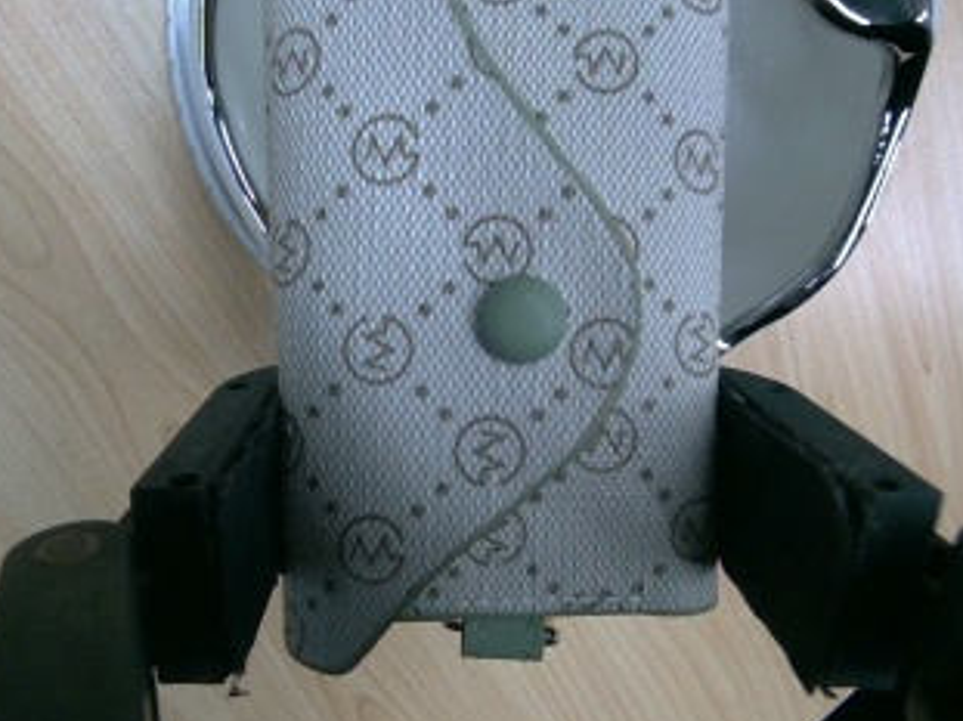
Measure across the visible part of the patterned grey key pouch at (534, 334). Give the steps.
Physical size: about 5.0 cm
Edges: (283, 334), (716, 334)
Size in pixels = 716 - 283 = 433 px
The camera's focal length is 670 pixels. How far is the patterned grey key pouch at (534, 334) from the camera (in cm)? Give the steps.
Depth = focal length * physical size / size in pixels = 670 * 5.0 / 433 = 7.7 cm
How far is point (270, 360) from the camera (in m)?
0.20
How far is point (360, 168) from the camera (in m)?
0.07
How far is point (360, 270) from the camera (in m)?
0.07
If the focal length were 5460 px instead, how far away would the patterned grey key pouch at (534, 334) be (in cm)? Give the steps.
Depth = focal length * physical size / size in pixels = 5460 * 5.0 / 433 = 63.0 cm
